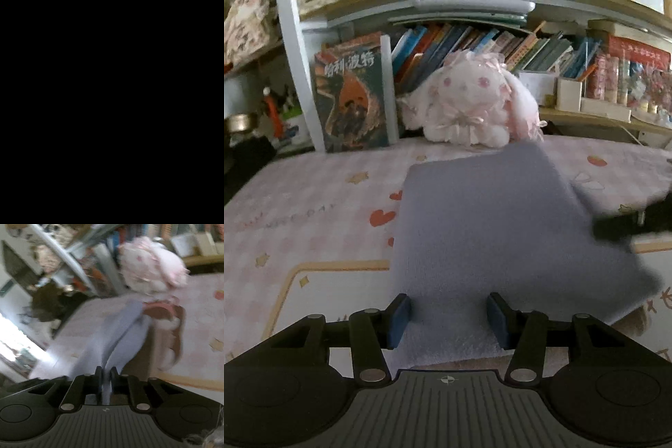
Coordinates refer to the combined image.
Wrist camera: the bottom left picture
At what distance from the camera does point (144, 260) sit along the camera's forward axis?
296 mm

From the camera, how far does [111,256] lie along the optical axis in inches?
18.26

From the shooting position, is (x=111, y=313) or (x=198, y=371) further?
(x=111, y=313)

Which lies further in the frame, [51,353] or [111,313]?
[51,353]

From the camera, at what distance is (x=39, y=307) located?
0.738m

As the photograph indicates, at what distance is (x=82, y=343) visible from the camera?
43.6cm

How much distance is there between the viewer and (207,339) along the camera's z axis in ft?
0.574

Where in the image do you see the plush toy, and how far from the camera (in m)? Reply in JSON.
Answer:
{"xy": [150, 263], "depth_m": 0.294}

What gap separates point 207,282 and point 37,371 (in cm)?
77.2

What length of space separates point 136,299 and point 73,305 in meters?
0.494

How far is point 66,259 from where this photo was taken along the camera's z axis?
53.1cm

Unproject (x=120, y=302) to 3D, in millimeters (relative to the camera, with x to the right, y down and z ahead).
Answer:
(34, -127, 469)

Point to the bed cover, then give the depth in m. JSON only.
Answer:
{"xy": [213, 327], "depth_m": 0.178}

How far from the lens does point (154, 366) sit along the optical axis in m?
0.213

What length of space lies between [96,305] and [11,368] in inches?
110.65

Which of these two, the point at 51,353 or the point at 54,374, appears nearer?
the point at 54,374

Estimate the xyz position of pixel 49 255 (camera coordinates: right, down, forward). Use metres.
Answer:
(-0.349, -0.463, 0.560)

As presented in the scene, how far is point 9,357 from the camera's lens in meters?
2.159

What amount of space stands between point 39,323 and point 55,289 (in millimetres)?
306
